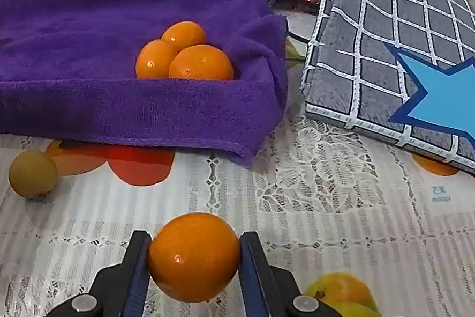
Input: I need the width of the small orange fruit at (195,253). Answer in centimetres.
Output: 3.2 centimetres
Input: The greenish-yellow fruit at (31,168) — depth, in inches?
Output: 6.4 inches
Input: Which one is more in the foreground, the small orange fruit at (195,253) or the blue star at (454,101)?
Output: the small orange fruit
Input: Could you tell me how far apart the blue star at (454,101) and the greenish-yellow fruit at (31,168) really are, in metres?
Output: 0.303 metres
